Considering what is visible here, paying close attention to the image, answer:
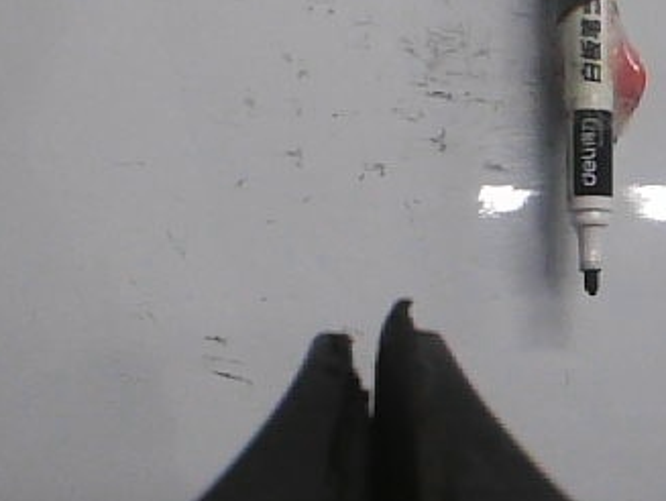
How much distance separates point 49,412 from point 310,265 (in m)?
0.10

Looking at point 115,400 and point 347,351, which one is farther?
point 115,400

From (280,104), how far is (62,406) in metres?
0.13

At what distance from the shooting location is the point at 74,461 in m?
0.35

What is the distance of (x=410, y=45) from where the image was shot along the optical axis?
341mm

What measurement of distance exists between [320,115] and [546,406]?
12.5 cm

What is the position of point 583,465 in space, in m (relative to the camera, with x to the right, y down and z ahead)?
(0.084, 0.072, 0.338)

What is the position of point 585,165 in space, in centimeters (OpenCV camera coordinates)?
(8.0, -2.7, 31.0)

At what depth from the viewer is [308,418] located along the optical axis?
0.11 m

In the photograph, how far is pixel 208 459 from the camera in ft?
1.13

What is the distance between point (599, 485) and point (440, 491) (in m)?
0.27

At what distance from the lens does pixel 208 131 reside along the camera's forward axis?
1.131 ft

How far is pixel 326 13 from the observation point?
0.34 meters

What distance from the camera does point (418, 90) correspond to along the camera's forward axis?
0.34 meters

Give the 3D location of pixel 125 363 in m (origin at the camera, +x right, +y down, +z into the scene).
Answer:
(-0.070, 0.038, 0.347)

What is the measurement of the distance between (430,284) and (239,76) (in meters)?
0.10

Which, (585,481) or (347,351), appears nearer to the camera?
(347,351)

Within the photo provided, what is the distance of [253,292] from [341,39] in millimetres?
92

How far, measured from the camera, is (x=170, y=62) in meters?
0.35

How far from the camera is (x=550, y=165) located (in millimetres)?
338
